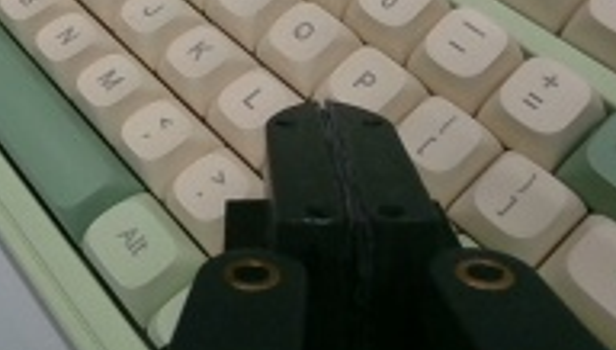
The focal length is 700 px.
Of point (322, 210) and point (133, 223), the more remote from the camera is point (133, 223).
The photo places point (299, 88) at a depth of 15 cm.
The z-distance from the camera to point (540, 65) is 14 cm.
The distance between the camera and point (376, 168) comes out to 8 cm.
The Euclidean distance from point (457, 142) to point (540, 65) measures 2 cm.
From the viewpoint of this photo, point (476, 1) is 15 cm away.
